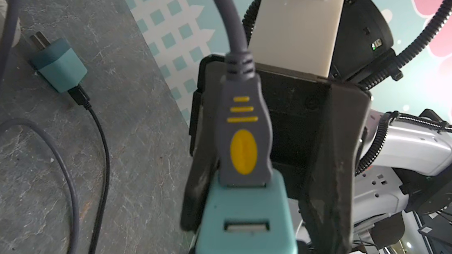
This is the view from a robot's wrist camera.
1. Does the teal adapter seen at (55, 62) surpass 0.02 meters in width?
Yes
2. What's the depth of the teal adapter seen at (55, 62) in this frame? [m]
0.297 meters
